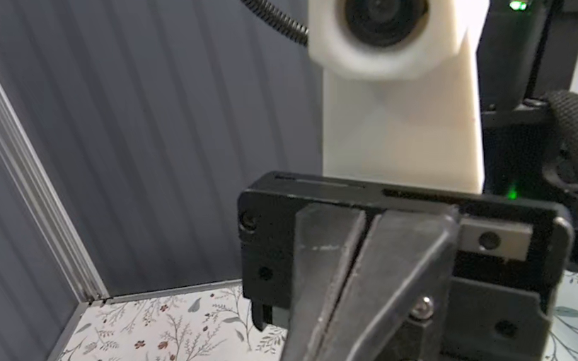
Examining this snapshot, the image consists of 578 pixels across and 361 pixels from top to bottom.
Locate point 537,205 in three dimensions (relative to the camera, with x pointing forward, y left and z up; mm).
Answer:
(157, -71, -9)

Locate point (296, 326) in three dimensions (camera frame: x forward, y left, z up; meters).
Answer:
(0.120, -0.001, -0.035)

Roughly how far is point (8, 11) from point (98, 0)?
133 millimetres

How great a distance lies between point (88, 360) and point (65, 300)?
16.8cm

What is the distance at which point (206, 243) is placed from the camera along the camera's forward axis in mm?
775

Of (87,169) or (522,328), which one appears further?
(87,169)

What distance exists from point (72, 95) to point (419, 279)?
663mm

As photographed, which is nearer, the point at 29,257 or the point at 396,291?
the point at 396,291

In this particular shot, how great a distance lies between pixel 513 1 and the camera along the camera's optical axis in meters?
0.20

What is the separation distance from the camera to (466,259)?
163mm

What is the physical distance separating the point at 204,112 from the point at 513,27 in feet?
1.68

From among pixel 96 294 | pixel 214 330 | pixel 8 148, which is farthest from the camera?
pixel 96 294

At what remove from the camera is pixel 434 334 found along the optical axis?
148 millimetres

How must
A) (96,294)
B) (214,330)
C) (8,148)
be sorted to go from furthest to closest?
(96,294) → (8,148) → (214,330)

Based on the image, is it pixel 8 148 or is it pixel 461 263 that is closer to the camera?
pixel 461 263

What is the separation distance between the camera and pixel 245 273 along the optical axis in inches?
7.20

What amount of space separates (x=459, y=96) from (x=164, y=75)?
56.3 cm

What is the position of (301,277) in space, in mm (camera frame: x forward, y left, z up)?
(133, -3, -26)

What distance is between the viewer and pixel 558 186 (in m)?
0.24

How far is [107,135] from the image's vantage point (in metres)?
0.70

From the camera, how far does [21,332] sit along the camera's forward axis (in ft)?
2.12

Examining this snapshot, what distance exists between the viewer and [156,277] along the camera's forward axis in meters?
0.81

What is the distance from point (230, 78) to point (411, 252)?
1.812ft
